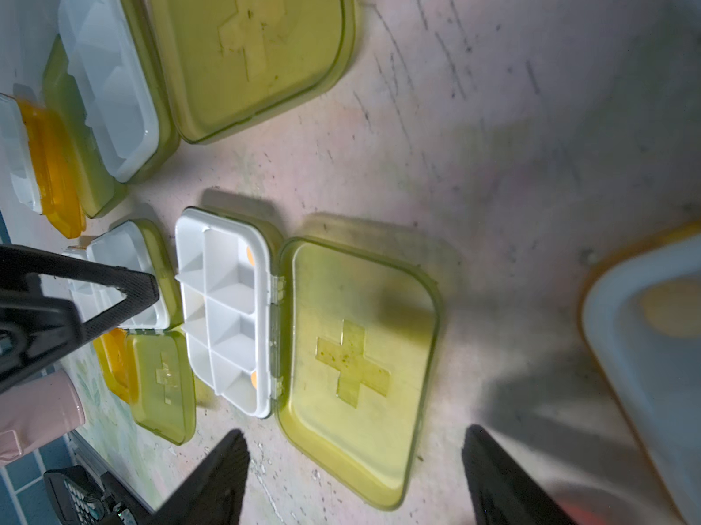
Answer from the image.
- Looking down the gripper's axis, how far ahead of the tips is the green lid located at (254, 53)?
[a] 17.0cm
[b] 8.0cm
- b
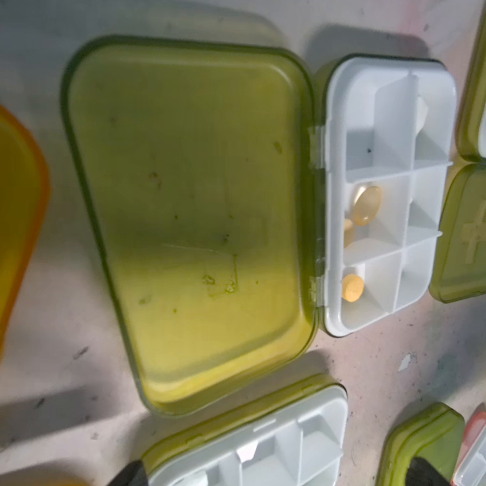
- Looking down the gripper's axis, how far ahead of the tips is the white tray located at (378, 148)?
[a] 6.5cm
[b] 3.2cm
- a
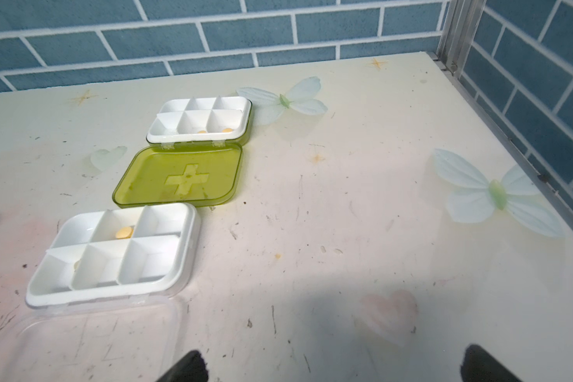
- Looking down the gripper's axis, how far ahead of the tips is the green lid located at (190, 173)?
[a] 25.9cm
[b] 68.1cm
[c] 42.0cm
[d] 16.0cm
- d
